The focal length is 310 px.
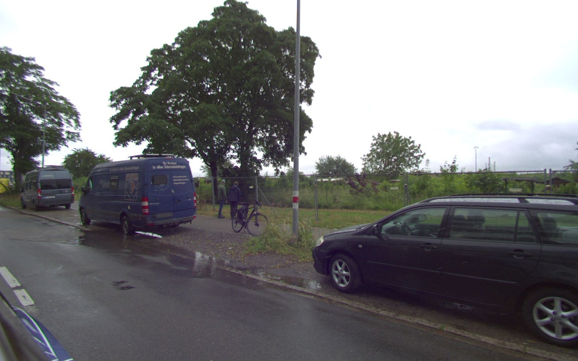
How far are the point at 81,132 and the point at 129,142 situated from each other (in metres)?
12.3

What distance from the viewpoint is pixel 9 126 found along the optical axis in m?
28.6

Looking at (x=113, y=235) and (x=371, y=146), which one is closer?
(x=113, y=235)

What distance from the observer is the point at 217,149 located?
2220 cm

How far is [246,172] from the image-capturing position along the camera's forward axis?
77.4 feet

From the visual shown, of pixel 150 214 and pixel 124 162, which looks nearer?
pixel 150 214

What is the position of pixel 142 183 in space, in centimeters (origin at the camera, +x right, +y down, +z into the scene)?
(-464, 8, 984)

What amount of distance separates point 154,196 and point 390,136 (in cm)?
6268

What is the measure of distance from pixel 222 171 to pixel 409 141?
2001 inches

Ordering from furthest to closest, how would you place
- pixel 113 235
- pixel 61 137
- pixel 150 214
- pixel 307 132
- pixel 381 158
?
pixel 381 158 > pixel 61 137 > pixel 307 132 > pixel 113 235 > pixel 150 214

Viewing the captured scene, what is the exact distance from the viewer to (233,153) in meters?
24.4

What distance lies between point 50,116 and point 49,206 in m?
14.4

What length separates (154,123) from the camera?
22.4 m

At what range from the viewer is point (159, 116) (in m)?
24.3

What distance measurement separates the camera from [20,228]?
487 inches

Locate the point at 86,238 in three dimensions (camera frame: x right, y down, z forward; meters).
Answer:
(-6.86, 1.90, 10.51)

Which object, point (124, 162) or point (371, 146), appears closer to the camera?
point (124, 162)

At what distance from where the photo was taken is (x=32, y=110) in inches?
1067

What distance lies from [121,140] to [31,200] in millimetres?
6704

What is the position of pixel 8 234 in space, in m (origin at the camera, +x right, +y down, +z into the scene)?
(-9.30, 1.75, 10.24)

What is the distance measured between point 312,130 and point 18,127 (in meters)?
26.6

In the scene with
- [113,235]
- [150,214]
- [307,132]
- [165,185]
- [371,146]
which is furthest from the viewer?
[371,146]

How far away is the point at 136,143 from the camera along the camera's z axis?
23.3 m
